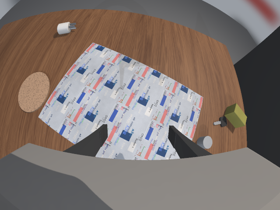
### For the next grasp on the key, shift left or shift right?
My answer: right.

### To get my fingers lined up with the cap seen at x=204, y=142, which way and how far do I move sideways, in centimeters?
12.9 centimeters right, more or less.

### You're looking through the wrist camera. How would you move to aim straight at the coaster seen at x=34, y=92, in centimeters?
The offset is 22.4 centimeters left and 5.0 centimeters up.

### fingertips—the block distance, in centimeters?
The block is 25.4 centimeters away.

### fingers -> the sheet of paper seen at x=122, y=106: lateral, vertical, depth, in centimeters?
Estimate: 2.9 centimeters left, 1.6 centimeters up and 9.0 centimeters forward.

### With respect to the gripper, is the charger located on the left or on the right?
The charger? left.

